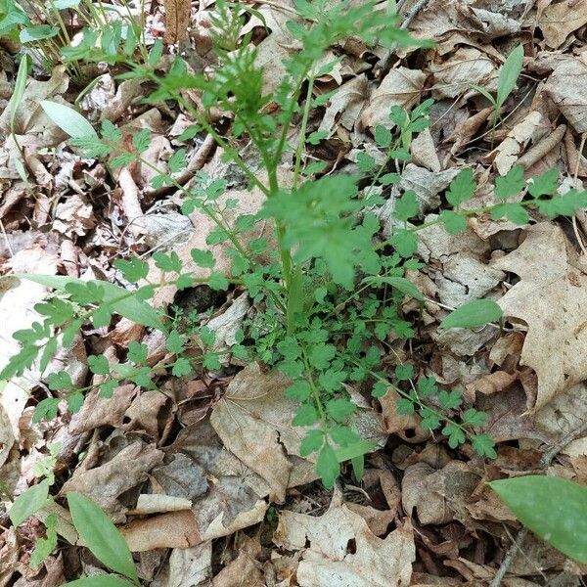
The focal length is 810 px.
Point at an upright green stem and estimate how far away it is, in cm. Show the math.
Location: (303, 130)
Edge pixels: (293, 187), (312, 75)
Size in pixels = √((312 − 293)² + (187 − 75)²) = 114 px
Actual size ≈ 4.8 cm
Distance = focal length × actual size ÷ size in pixels = 810 × 4.8 ÷ 114 = 34.1 cm
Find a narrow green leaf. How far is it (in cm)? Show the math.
Location: (101, 535)
Edge pixels: (68, 493), (136, 582)
Size in pixels = √((136 − 68)² + (582 − 493)²) = 112 px
Actual size ≈ 5.0 cm
Distance = focal length × actual size ÷ size in pixels = 810 × 5.0 ÷ 112 = 36.2 cm
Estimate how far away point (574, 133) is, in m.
0.42
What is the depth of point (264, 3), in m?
0.51
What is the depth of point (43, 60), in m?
0.54
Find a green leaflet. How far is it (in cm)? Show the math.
Location: (110, 298)
Edge pixels: (20, 274), (158, 317)
Size in pixels = √((158 − 20)² + (317 − 274)²) = 145 px
Actual size ≈ 7.2 cm
Distance = focal length × actual size ÷ size in pixels = 810 × 7.2 ÷ 145 = 40.2 cm
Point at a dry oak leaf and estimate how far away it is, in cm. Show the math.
Location: (259, 426)
Edge pixels: (244, 369), (282, 500)
Size in pixels = √((282 − 244)² + (500 − 369)²) = 136 px
Actual size ≈ 6.5 cm
Distance = focal length × actual size ÷ size in pixels = 810 × 6.5 ÷ 136 = 38.7 cm
